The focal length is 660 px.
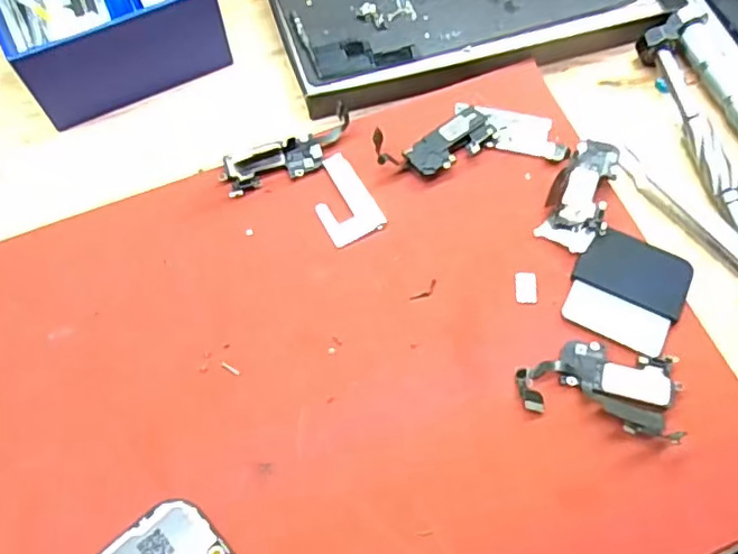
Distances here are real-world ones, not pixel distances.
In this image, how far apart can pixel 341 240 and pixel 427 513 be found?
0.332ft

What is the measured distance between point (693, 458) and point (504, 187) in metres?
0.116

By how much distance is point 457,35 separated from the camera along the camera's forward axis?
29.2 cm

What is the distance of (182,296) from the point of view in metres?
0.238

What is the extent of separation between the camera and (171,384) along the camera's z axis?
22.6 cm

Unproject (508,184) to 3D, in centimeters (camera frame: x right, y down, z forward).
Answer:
(5.5, -3.6, 25.8)

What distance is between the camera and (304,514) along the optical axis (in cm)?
20.9

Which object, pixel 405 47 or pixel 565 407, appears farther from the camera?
pixel 405 47

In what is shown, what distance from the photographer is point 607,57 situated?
11.48 inches

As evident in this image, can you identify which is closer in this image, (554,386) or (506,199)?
(554,386)

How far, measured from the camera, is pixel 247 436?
0.218m

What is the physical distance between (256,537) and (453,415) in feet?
0.244

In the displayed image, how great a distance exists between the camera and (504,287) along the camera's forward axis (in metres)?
0.241

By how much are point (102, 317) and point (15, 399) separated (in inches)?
1.50

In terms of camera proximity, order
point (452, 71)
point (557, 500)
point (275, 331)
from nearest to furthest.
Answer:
point (557, 500) → point (275, 331) → point (452, 71)

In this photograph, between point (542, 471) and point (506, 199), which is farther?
point (506, 199)

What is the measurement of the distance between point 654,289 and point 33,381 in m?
0.220

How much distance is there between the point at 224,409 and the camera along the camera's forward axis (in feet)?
0.730

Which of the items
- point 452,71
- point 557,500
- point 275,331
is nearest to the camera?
point 557,500

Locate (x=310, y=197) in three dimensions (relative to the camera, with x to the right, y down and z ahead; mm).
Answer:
(-23, -31, 255)

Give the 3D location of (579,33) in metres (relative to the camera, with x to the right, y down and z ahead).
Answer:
(0.093, -0.108, 0.293)

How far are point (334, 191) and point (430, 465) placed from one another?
0.108m

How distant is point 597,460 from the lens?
21.7 centimetres
